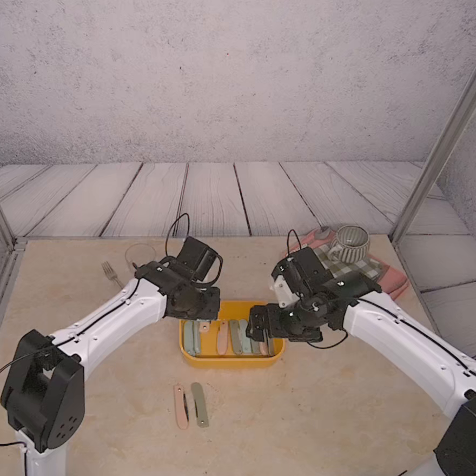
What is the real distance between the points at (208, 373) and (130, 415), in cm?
19.9
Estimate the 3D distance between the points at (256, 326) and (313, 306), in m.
0.160
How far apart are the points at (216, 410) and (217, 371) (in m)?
0.091
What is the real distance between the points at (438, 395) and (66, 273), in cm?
93.8
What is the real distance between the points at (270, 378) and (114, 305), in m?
0.519
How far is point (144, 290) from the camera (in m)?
0.608
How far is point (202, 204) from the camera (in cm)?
118.5
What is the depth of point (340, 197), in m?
1.174
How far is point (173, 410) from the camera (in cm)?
89.3
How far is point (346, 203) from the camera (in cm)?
118.8
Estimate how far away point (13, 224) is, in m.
1.233
